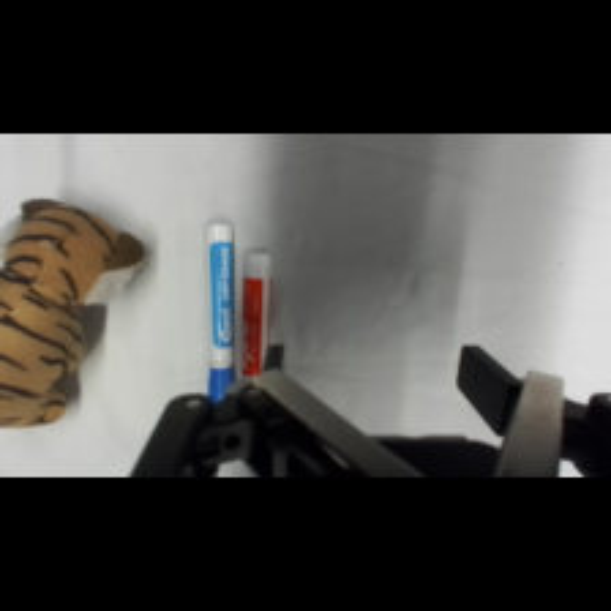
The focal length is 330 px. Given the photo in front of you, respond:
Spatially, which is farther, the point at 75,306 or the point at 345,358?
the point at 345,358

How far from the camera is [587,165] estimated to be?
0.23 meters

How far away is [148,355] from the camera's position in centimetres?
22.4

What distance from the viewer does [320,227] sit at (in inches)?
8.72

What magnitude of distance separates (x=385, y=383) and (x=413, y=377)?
0.066 ft

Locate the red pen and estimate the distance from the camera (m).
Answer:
[255,312], 0.220 m

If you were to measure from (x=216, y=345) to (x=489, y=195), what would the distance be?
21.2cm

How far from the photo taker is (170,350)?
22.4 cm

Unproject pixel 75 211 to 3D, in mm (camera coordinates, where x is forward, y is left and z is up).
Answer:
(182, 128, 54)

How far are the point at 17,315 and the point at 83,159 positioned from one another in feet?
0.35

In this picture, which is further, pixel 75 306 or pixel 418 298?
pixel 418 298

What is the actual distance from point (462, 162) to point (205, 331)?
0.21 metres

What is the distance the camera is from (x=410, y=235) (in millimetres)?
226

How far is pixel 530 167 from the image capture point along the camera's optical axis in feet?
0.74

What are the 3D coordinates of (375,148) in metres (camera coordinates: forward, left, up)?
(0.218, -0.045, 0.107)

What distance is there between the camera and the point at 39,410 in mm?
196

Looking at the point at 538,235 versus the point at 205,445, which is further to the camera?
the point at 538,235

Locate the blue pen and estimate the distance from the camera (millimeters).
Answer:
[219, 312], 218 millimeters

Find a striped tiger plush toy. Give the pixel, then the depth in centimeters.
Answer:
(47, 315), 17.2 centimeters

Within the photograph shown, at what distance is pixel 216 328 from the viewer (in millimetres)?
219
